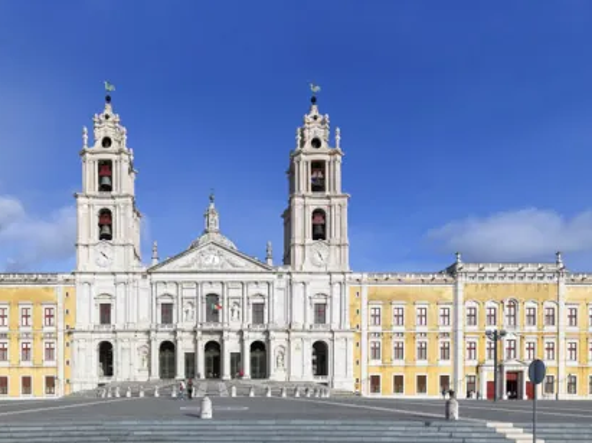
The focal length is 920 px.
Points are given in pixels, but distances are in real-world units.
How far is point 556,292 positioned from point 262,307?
20.5 meters

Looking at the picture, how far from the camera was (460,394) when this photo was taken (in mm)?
64631

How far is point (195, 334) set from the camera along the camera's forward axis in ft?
207

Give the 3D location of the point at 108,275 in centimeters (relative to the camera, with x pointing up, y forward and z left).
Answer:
(-379, 6352, 1313)

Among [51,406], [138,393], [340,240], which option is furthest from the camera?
[340,240]

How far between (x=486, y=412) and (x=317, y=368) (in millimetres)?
30534

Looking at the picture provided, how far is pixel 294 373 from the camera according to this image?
63.9 meters

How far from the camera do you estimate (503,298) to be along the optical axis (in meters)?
65.8

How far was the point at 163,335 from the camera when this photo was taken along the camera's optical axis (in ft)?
208

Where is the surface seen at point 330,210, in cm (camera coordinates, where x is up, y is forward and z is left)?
(77, 6572, -240)

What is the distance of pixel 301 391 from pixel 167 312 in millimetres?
12378

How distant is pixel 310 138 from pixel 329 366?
53.4 feet

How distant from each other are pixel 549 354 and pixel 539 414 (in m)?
32.5

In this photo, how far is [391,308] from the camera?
2573 inches

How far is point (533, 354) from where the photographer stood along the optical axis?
65788 millimetres

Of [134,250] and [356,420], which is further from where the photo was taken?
[134,250]

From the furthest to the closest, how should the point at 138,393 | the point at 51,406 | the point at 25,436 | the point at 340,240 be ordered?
the point at 340,240 > the point at 138,393 > the point at 51,406 > the point at 25,436

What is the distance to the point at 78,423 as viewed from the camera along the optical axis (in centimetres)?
2632

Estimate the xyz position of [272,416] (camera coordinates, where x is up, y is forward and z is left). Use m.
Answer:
(-6.36, 29.99, 0.77)

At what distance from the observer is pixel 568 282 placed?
66.1 meters

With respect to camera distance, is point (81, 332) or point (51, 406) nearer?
point (51, 406)

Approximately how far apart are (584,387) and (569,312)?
17.2ft

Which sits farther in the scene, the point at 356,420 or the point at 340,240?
the point at 340,240
